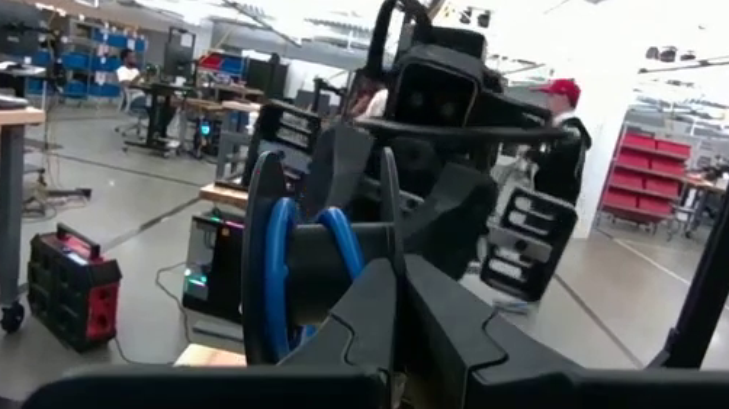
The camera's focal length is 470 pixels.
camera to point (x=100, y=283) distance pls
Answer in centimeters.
201.6 centimeters
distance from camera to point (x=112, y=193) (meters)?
4.241 meters
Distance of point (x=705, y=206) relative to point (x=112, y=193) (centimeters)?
647.3 centimeters
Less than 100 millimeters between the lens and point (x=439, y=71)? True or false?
false
